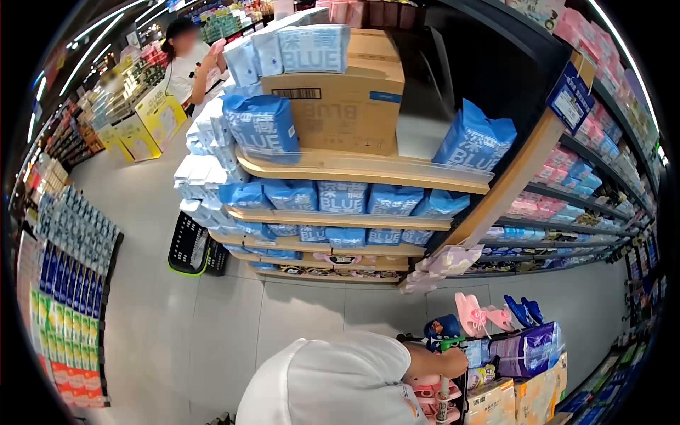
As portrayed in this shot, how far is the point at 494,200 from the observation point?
0.465 metres

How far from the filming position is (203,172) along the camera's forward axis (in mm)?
647

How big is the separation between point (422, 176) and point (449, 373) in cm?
53.9

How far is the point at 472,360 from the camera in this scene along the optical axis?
0.584 meters

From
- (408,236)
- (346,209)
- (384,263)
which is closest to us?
(346,209)

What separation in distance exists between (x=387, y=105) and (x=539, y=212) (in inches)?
36.12

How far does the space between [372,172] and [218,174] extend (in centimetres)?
51.5

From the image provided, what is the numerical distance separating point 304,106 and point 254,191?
28.3cm

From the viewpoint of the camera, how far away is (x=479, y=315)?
26.93 inches

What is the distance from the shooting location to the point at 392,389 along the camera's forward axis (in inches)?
7.76

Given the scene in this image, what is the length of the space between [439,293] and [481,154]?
4.812ft

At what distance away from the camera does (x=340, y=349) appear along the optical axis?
20.0cm

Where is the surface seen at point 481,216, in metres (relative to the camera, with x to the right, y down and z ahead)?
(0.394, -0.004, 0.524)

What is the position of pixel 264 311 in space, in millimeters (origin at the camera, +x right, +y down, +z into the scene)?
(-564, 683, 1428)

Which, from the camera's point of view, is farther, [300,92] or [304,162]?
[304,162]

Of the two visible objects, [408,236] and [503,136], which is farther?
[408,236]

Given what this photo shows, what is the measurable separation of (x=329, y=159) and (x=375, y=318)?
126.1 centimetres

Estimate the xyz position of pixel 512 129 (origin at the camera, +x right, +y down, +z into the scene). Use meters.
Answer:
(0.351, -0.182, 0.316)

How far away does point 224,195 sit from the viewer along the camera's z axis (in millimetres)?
584

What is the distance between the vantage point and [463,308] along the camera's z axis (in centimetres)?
71.7

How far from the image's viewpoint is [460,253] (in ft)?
2.133

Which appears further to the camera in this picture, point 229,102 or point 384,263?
point 384,263

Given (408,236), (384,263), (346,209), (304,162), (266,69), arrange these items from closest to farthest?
1. (266,69)
2. (304,162)
3. (346,209)
4. (408,236)
5. (384,263)
